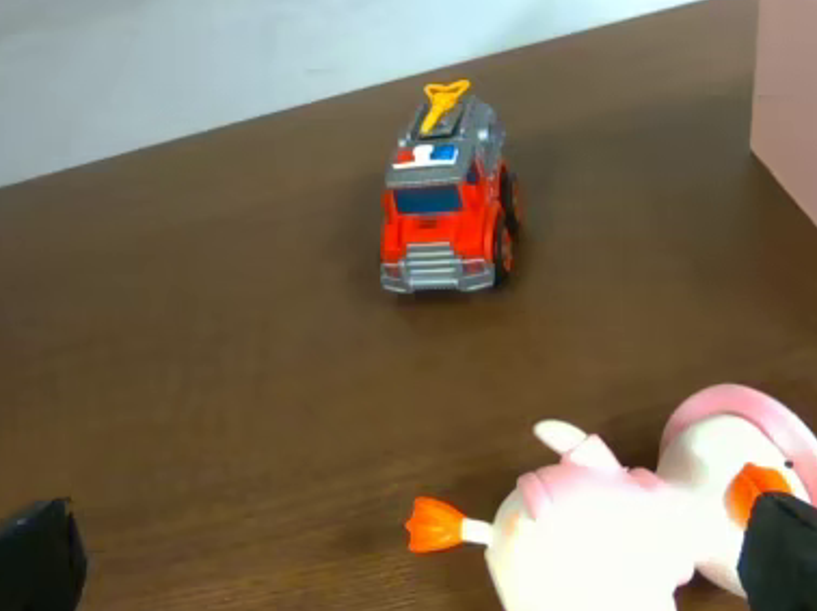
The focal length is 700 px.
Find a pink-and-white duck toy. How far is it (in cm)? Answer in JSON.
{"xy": [604, 532], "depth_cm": 19.2}
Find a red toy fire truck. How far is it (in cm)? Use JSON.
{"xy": [450, 201], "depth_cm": 32.3}
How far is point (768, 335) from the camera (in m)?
0.288
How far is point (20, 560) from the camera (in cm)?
8.2
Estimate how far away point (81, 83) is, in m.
0.573
